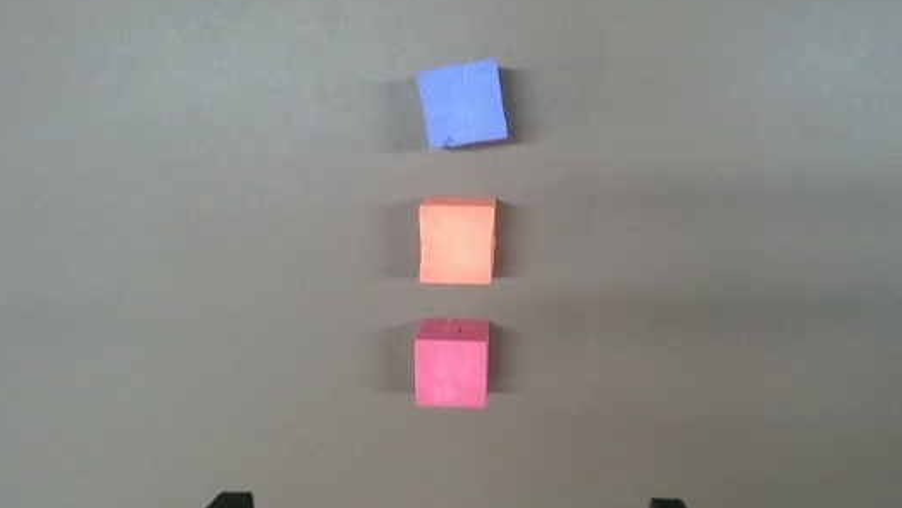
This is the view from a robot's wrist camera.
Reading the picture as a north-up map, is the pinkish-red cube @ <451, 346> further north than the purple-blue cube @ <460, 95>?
no
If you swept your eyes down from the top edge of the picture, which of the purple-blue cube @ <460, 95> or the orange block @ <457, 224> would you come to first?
the purple-blue cube
